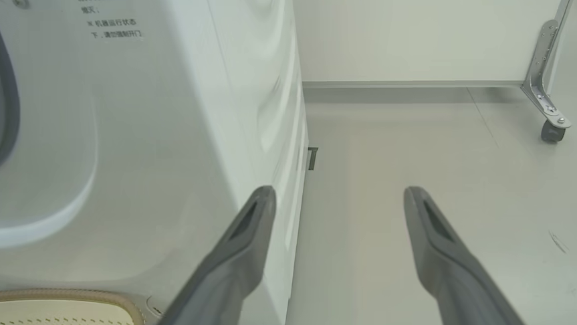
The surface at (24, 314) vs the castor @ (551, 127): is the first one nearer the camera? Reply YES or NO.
YES
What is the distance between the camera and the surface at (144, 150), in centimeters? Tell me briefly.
The range from the camera to the surface at (144, 150) is 25.9 centimeters.
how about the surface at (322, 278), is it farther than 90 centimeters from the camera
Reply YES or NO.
NO
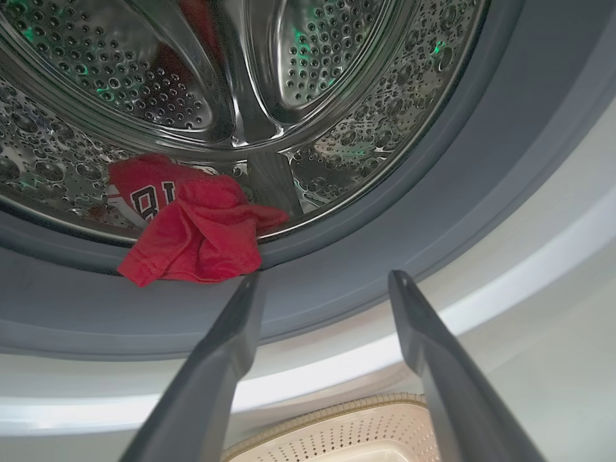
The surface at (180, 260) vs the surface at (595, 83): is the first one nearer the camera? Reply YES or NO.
NO
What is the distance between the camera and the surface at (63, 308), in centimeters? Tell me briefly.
The range from the camera to the surface at (63, 308) is 17.3 centimeters.
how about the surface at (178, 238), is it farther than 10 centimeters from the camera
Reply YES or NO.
YES
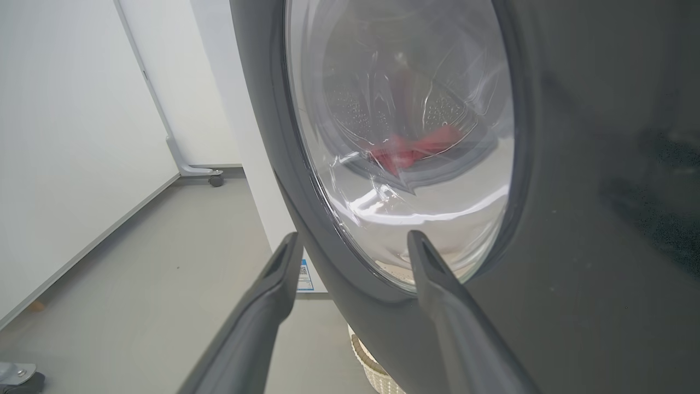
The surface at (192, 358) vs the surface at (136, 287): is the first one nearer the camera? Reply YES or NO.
YES
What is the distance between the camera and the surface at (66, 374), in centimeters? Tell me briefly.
The range from the camera to the surface at (66, 374) is 40.8 centimeters.
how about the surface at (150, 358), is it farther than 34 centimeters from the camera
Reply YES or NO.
YES
